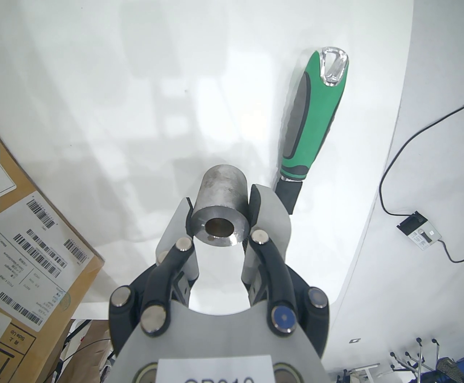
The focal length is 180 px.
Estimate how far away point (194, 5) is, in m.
0.099
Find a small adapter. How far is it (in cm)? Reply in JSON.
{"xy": [416, 226], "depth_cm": 89.8}
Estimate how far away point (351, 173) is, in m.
0.159
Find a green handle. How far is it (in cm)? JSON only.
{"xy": [316, 100], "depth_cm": 10.5}
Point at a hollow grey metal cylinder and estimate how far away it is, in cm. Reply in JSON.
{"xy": [219, 215], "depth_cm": 10.1}
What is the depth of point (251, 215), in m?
0.104
